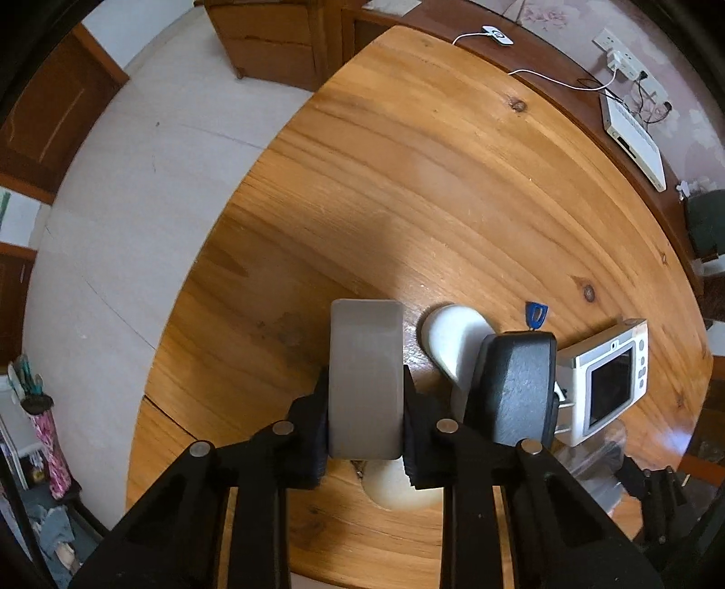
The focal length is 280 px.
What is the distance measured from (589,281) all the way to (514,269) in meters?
0.063

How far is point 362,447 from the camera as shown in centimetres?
8.2

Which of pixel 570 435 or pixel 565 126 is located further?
pixel 565 126

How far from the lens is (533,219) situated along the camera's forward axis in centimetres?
13.1

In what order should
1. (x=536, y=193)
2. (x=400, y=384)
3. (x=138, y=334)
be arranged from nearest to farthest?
(x=400, y=384) → (x=536, y=193) → (x=138, y=334)

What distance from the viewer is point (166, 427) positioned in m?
0.119

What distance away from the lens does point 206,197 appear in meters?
0.753

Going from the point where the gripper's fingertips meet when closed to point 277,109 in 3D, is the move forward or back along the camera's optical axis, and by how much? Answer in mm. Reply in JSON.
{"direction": "forward", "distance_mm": 640}

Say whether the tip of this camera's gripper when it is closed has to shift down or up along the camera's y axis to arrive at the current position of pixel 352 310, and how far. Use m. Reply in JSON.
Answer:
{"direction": "up", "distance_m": 0.032}

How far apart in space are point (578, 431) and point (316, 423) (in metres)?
0.137

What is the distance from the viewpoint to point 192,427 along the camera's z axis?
0.393ft

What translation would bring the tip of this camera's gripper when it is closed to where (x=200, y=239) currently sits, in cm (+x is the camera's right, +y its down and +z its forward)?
(-51.1, -23.3, 62.0)

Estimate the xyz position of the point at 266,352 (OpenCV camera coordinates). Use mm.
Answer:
(-46, 23, 123)

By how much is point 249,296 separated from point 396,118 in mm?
122

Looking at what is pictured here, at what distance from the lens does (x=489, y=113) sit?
13.1cm

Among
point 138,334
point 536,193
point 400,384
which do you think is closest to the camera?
point 400,384

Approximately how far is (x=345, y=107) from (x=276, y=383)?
150mm

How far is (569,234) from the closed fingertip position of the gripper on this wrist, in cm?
14.7

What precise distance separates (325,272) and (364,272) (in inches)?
0.70

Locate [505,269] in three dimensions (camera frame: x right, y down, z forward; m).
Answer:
(0.072, -0.017, 0.129)

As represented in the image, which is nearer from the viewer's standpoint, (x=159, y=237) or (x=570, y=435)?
(x=570, y=435)

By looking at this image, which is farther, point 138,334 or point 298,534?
point 138,334

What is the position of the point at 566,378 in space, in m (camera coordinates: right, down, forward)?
(0.104, 0.038, 0.111)

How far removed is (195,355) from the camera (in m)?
0.121

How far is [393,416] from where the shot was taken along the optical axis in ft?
0.273

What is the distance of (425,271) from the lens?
127 millimetres

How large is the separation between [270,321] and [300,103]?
0.975 m
